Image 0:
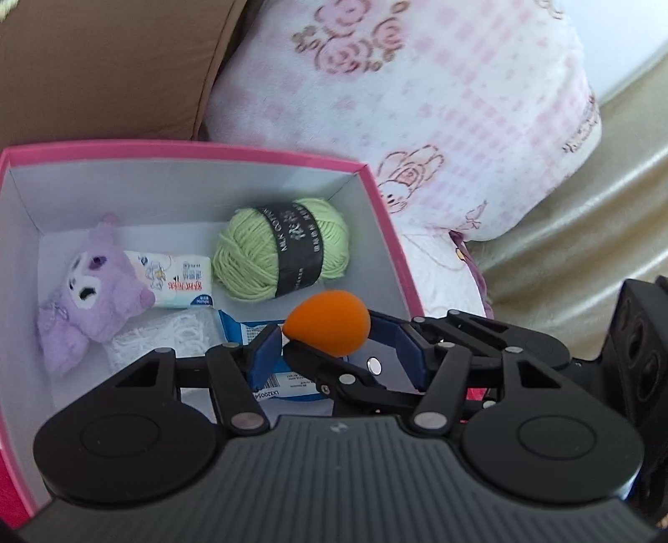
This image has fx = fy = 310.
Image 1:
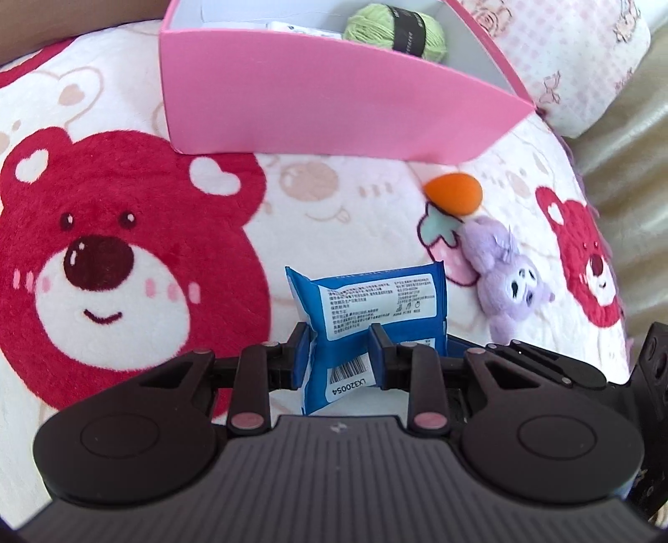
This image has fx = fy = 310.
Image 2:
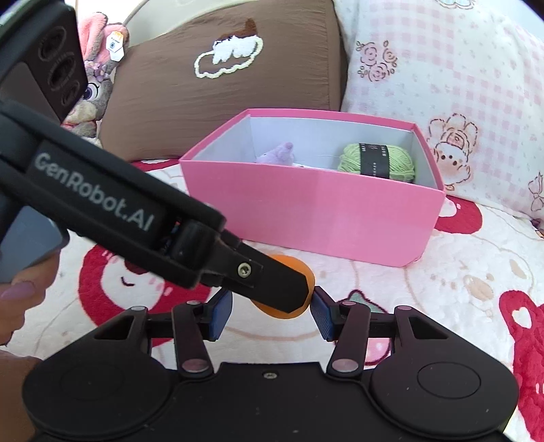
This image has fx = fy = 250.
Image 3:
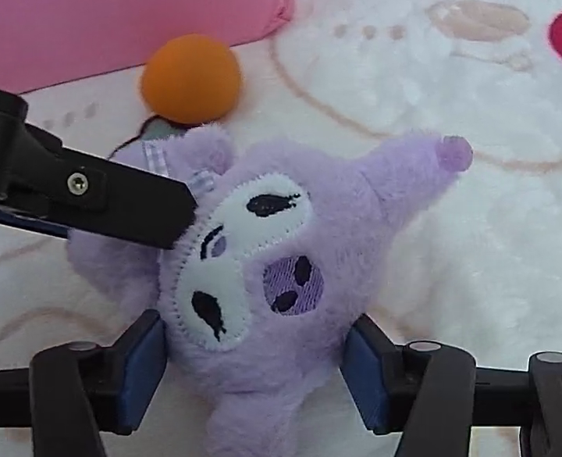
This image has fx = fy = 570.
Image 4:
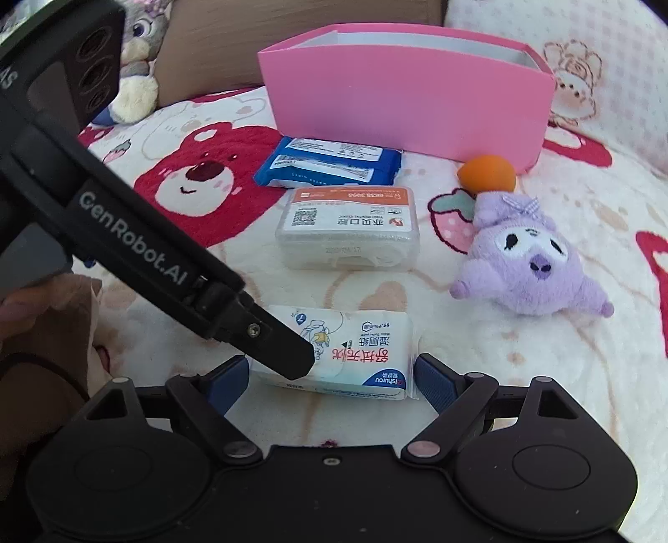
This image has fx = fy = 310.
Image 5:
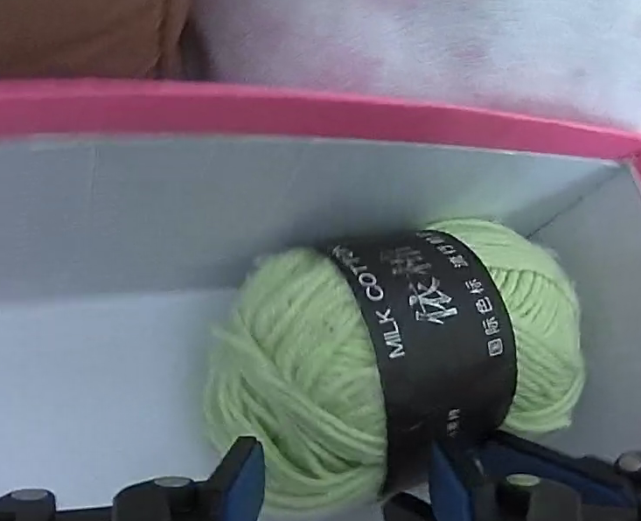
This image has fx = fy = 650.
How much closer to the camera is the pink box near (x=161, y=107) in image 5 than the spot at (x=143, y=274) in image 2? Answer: 165 millimetres
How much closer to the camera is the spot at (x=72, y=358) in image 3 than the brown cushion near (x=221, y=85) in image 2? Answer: 306 millimetres
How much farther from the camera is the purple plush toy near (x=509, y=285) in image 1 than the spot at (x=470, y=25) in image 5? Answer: 69 millimetres
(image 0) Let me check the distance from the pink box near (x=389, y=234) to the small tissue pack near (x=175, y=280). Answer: 174 millimetres
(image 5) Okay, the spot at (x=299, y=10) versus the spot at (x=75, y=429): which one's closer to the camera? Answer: the spot at (x=299, y=10)
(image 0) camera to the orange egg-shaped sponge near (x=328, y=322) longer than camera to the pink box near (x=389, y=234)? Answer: no
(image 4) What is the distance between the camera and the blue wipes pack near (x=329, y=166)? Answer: 250 millimetres
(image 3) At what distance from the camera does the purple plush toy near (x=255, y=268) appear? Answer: 127 millimetres
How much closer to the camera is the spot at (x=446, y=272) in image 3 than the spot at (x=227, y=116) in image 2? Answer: 245 millimetres
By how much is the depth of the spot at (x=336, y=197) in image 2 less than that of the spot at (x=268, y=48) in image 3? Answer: 43 millimetres
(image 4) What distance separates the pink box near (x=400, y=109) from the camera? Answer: 247 millimetres
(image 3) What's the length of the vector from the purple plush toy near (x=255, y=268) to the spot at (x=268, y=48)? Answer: 176 millimetres
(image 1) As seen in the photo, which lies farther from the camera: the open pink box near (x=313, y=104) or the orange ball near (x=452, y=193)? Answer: the orange ball
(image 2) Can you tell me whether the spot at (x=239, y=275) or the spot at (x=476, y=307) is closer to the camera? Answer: the spot at (x=239, y=275)
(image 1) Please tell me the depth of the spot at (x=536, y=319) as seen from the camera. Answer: 262 millimetres
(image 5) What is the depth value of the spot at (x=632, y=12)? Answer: 149 millimetres
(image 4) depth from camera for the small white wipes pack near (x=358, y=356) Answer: 143 millimetres
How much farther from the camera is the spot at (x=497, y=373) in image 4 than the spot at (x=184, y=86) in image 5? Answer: 22 millimetres
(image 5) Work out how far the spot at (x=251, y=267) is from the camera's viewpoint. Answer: 201 millimetres
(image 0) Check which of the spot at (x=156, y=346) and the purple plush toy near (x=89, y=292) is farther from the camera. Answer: the spot at (x=156, y=346)
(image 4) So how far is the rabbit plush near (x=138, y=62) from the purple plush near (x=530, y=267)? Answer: 821 millimetres
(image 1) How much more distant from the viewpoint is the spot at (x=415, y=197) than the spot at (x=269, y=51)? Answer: 130 millimetres
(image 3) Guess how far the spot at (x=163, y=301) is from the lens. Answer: 133 millimetres
